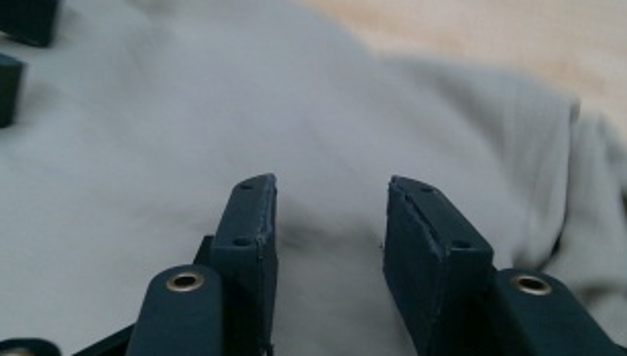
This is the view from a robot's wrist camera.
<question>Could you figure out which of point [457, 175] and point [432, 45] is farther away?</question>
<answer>Point [432, 45].</answer>
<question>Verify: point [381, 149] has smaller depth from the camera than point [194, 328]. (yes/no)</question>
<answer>No.</answer>
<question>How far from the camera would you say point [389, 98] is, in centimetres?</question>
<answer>About 19.8 centimetres.</answer>
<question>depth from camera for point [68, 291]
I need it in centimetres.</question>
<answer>About 14.4 centimetres.</answer>
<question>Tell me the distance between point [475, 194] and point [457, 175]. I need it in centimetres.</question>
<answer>About 1.1 centimetres.</answer>
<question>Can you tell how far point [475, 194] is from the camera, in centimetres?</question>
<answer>About 16.7 centimetres.</answer>
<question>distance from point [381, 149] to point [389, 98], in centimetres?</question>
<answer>About 2.8 centimetres.</answer>
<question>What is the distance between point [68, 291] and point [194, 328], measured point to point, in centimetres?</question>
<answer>About 10.8 centimetres.</answer>
